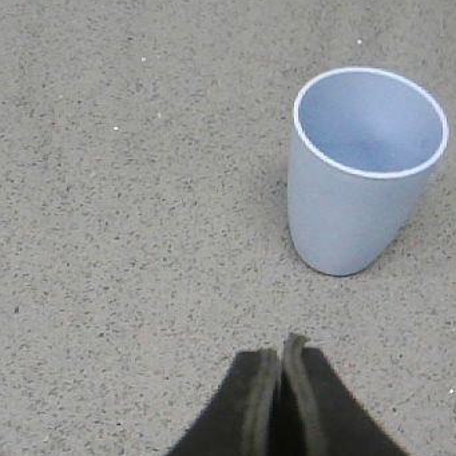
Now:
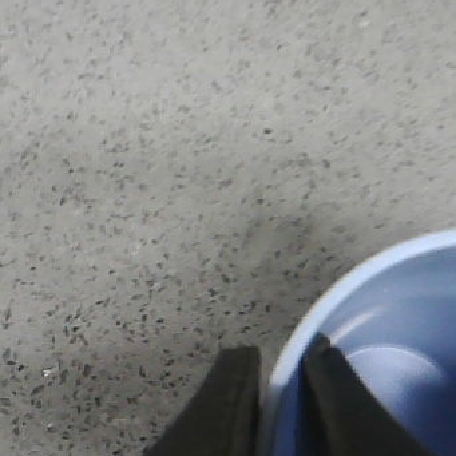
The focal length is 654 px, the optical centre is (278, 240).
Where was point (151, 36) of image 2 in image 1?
[226, 80]
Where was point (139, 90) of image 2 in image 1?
[221, 99]
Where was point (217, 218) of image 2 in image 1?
[259, 148]
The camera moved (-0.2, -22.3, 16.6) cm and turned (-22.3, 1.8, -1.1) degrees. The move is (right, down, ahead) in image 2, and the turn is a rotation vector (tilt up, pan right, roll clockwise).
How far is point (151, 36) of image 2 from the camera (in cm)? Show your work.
Match in image 1: (226, 80)
Lens distortion: small
Corrected for the turn = (226, 80) rotated by (22.3, -1.8, 1.1) degrees = (199, -239)
Parallax in y = -239 - 36 = -275 px
Pixels from centre = -239 - 240 = -479 px
Depth = (focal length · move down - pixels from centre · move ahead) / parallax = (654 · (-22.3) - (-479) · 16.6) / (-275) = (-14584.2 - (-7951.4)) / (-275) = -6632.8 / (-275) = 24.1 cm
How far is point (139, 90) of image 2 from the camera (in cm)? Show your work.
Match in image 1: (221, 99)
Lens distortion: small
Corrected for the turn = (221, 99) rotated by (22.3, -1.8, 1.1) degrees = (193, -212)
Parallax in y = -212 - 90 = -302 px
Pixels from centre = -212 - 240 = -452 px
Depth = (focal length · move down - pixels from centre · move ahead) / parallax = (654 · (-22.3) - (-452) · 16.6) / (-302) = (-14584.2 - (-7503.2)) / (-302) = -7081 / (-302) = 23.4 cm
